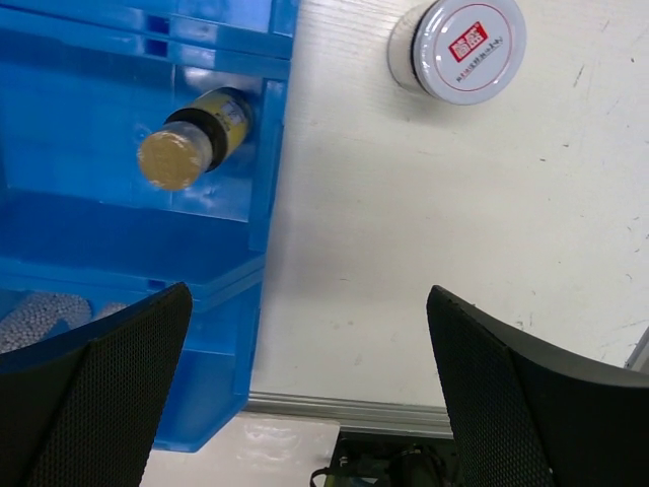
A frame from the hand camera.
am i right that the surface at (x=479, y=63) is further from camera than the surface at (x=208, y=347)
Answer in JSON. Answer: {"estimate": false}
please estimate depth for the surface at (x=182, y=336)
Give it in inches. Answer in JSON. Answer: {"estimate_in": 5.6}
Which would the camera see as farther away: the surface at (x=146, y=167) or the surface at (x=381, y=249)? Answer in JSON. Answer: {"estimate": "surface at (x=381, y=249)"}
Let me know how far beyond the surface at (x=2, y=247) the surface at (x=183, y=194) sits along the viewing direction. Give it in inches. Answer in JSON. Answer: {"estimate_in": 3.4}
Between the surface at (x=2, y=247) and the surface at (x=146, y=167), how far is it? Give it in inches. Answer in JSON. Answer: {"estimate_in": 6.0}
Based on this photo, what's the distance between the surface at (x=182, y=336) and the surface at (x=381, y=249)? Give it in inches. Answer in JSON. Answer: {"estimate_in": 10.2}
